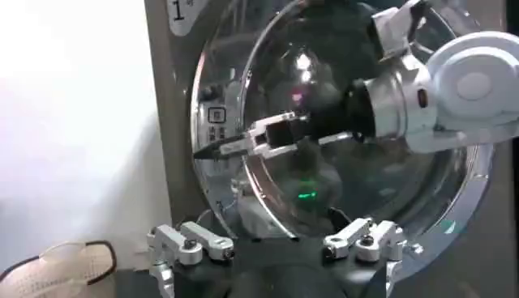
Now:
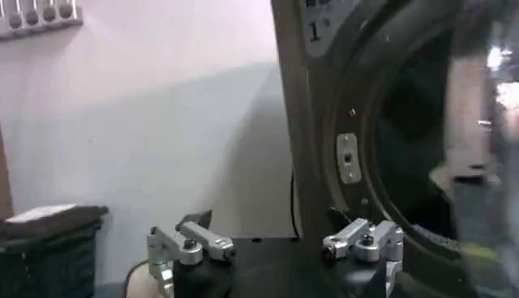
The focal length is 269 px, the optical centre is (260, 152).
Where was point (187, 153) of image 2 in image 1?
[94, 141]
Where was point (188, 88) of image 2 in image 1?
[96, 71]
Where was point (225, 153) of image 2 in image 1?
[137, 142]
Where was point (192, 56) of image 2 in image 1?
[101, 36]
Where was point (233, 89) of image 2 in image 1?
[146, 75]
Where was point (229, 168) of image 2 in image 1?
[140, 157]
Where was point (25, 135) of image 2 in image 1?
out of view
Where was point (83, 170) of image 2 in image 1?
out of view
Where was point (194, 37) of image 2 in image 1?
[104, 16]
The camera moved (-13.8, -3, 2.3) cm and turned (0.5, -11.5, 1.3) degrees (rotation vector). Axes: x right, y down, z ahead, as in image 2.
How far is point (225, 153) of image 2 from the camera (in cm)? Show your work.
In image 1: (137, 142)
Lens distortion: small
Without the rotation = (137, 142) rotated by (-0.5, 11.5, -1.3) degrees = (197, 147)
Shift in x = 197 - 225 = -28 px
Pixels from centre = 197 - 260 = -63 px
Depth = (focal length · move right - pixels from centre · move ahead) / shift = (269 · (-13.8) - (-63) · 2.3) / (-28) = (-3712.2 - (-144.9)) / (-28) = -3567.3 / (-28) = 127.4 cm
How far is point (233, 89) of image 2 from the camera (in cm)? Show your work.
In image 1: (146, 75)
Lens distortion: small
Without the rotation = (146, 75) rotated by (-0.5, 11.5, -1.3) degrees = (204, 84)
Shift in x = 204 - 233 = -29 px
Pixels from centre = 204 - 260 = -56 px
Depth = (focal length · move right - pixels from centre · move ahead) / shift = (269 · (-13.8) - (-56) · 2.3) / (-29) = (-3712.2 - (-128.8)) / (-29) = -3583.4 / (-29) = 123.6 cm
